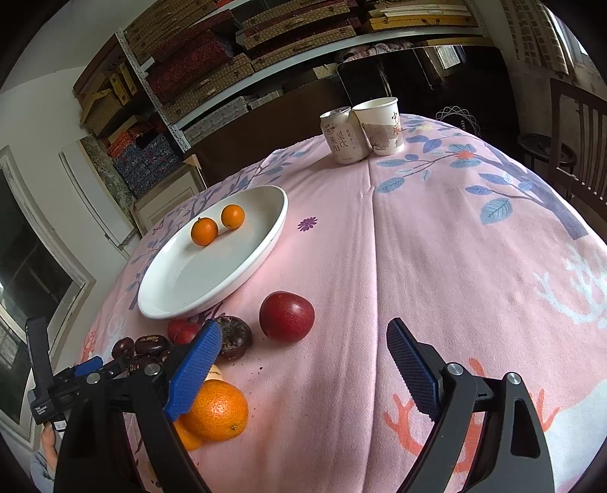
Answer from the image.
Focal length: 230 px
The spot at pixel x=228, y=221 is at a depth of 334 mm.
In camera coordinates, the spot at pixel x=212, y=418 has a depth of 110 mm.
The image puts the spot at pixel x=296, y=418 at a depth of 126 mm.
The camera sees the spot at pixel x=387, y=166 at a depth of 296 mm.
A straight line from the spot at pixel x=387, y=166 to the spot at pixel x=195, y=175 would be 1155 mm long.
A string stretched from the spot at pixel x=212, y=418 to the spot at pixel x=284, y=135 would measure 1185 mm.
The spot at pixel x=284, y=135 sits 1055 mm from the camera.
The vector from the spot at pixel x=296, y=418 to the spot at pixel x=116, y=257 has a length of 1598 mm.
